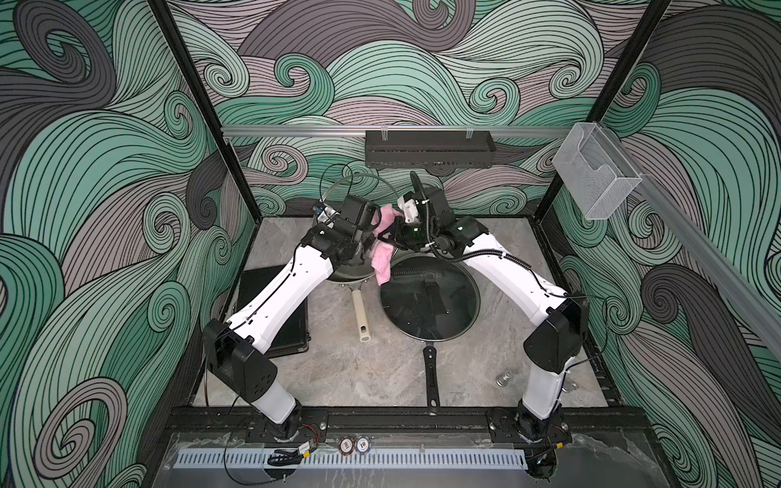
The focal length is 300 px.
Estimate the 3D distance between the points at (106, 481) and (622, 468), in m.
1.13
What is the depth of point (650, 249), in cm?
76.3
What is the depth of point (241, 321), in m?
0.44
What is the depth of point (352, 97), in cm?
91.0
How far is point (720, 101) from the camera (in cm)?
60.3
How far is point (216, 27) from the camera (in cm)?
76.8
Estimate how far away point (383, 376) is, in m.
0.83
